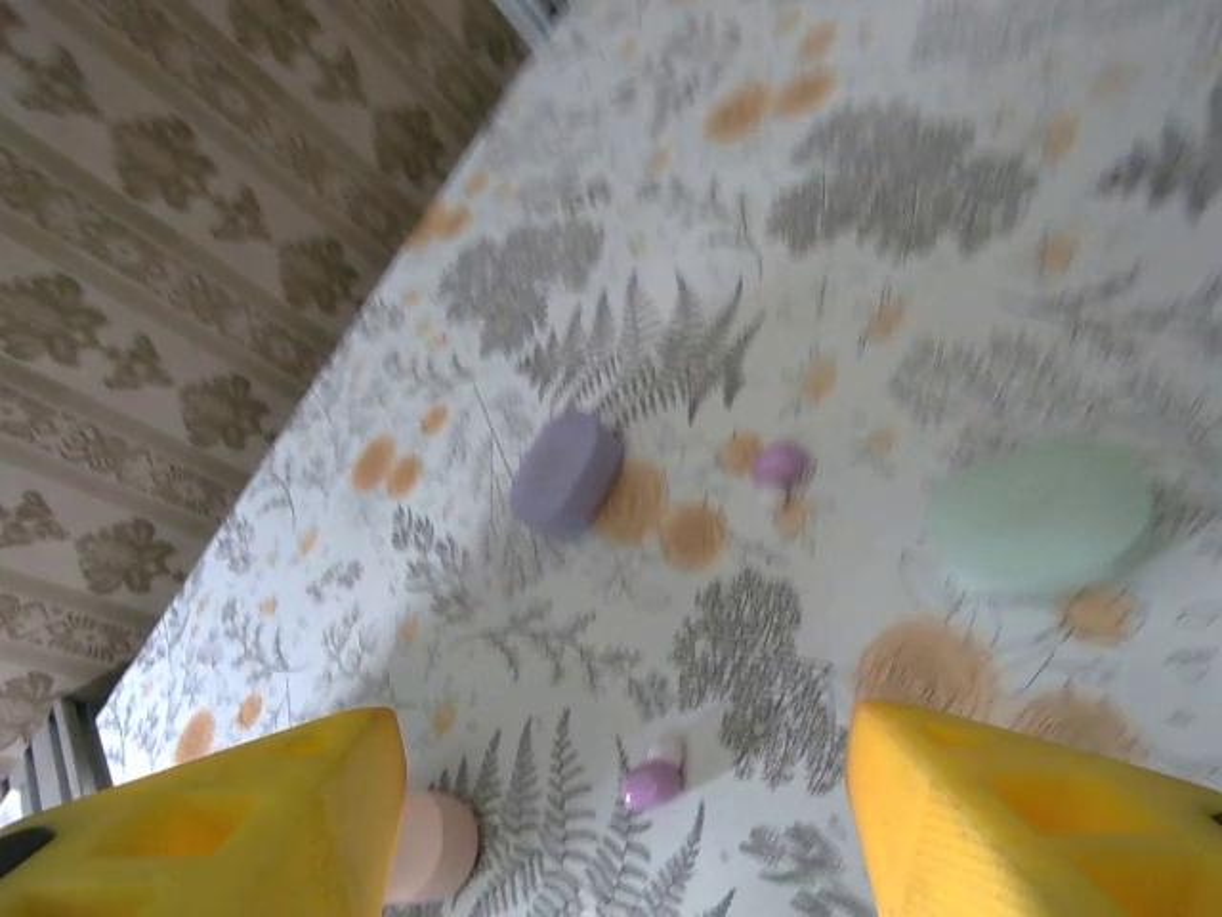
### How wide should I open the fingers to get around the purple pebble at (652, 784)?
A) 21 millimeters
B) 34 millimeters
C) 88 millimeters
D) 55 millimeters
A)

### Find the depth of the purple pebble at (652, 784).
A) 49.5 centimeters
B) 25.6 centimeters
B)

